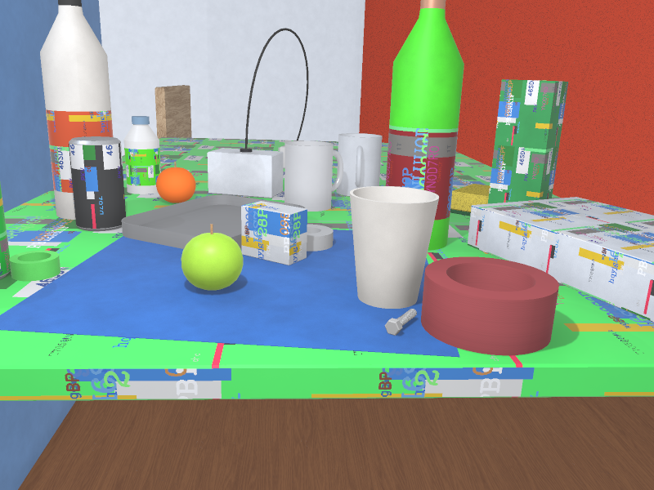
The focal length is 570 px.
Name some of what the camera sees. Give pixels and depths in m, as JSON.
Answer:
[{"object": "bottle", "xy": [141, 157], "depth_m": 1.011}, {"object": "box", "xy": [526, 140], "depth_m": 0.806}]

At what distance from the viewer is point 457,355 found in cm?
45.9

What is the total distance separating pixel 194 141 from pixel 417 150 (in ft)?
4.21

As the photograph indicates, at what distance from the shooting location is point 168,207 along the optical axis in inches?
33.70

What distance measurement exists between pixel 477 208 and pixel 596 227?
0.479 feet

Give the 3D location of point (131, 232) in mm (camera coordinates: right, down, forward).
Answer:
(-256, -17, 748)

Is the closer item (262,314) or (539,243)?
(262,314)

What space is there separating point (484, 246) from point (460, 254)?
1.44 inches

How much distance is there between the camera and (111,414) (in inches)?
63.62

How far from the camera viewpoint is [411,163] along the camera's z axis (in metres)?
0.71

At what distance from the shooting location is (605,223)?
2.235ft

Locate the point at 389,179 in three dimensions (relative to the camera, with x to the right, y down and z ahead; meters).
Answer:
(0.081, -0.086, 0.745)

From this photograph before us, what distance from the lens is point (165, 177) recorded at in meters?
0.94

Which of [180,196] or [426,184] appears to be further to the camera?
[180,196]

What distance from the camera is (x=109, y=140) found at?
2.512ft

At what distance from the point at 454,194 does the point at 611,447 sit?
1.02 meters

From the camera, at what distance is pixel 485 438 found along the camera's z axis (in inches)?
61.61

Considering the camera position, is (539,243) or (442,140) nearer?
(539,243)
